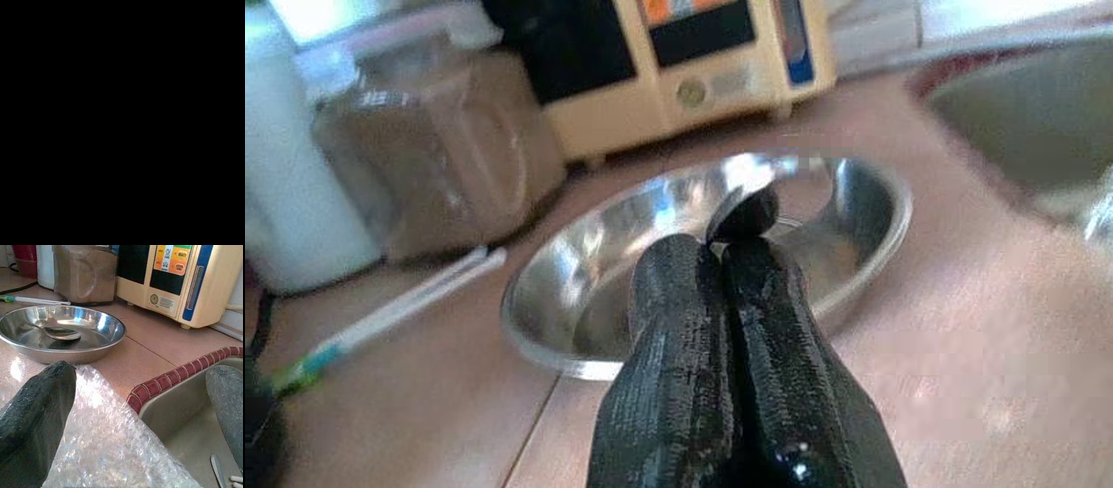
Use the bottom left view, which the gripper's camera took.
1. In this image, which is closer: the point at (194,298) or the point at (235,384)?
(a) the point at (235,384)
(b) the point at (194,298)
(a) the point at (235,384)
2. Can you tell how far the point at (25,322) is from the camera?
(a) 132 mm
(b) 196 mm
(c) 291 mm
(c) 291 mm
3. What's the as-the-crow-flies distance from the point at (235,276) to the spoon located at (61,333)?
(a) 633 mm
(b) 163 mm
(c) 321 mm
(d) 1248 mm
(c) 321 mm
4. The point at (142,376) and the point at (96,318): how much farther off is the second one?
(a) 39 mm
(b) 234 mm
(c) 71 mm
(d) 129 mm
(c) 71 mm
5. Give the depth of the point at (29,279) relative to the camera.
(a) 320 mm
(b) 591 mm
(b) 591 mm
